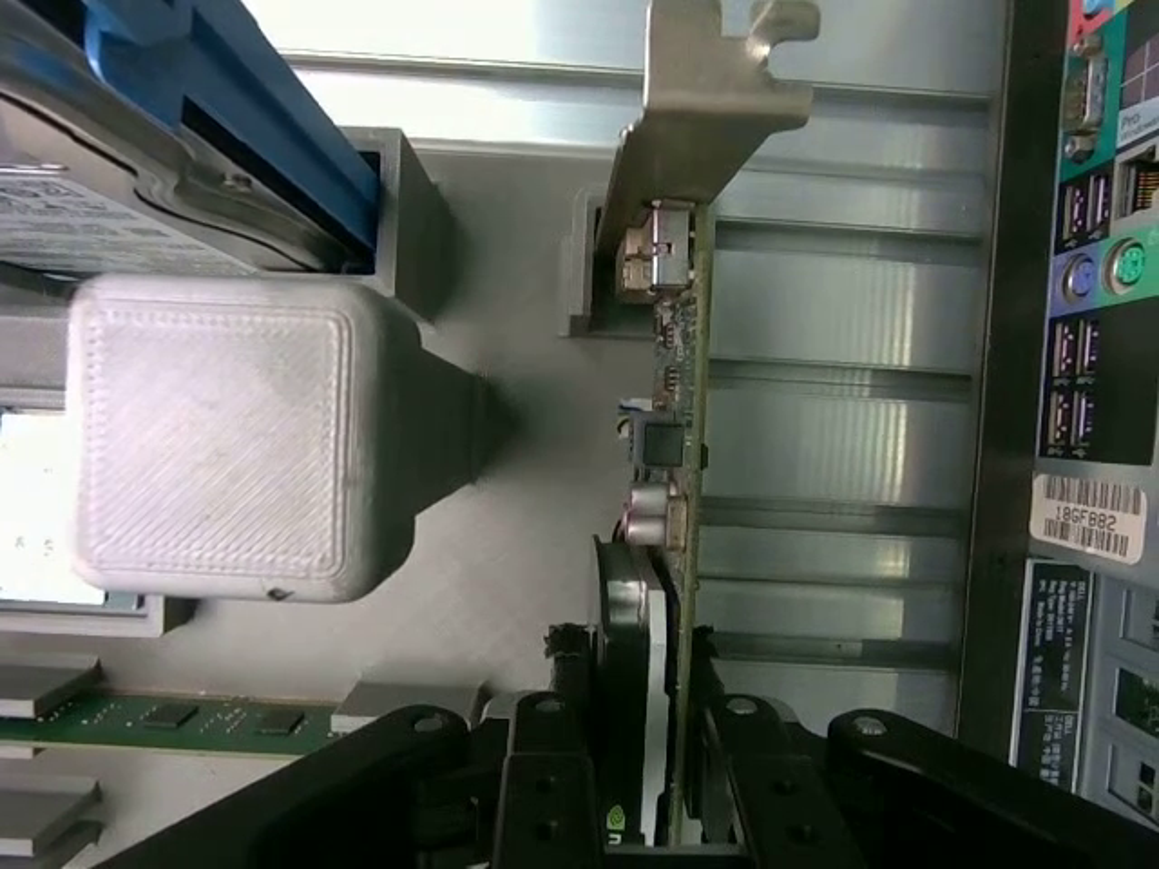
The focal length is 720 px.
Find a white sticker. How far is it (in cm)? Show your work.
Pixel: (1096, 516)
Opposite edges: (1083, 550), (1093, 480)
Size in pixels = √((1093 - 1083)² + (550 - 480)²) = 71 px
Actual size ≈ 1.7 cm
Depth = focal length · actual size / size in pixels = 720 · 1.7 / 71 = 17.2 cm
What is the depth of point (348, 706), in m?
0.18
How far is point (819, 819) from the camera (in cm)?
7.7
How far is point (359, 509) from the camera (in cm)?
6.1
